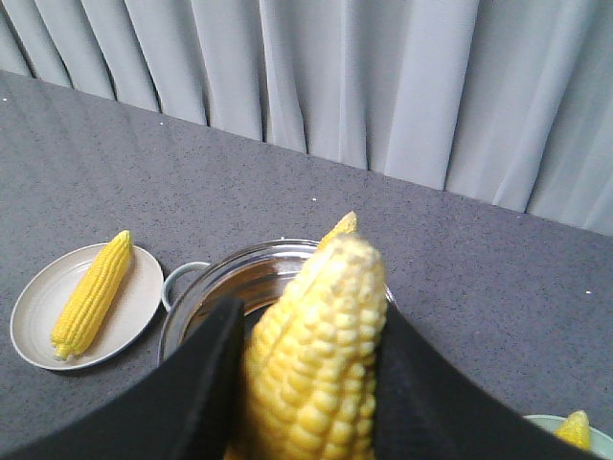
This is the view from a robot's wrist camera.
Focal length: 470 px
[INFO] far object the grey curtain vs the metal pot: grey curtain
